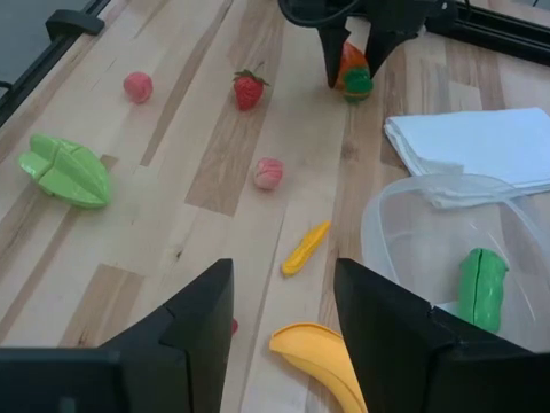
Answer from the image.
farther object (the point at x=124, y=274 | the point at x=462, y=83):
The point at x=462, y=83.
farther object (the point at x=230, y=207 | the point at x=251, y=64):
The point at x=251, y=64.
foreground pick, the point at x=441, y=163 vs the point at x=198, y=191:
The point at x=198, y=191.
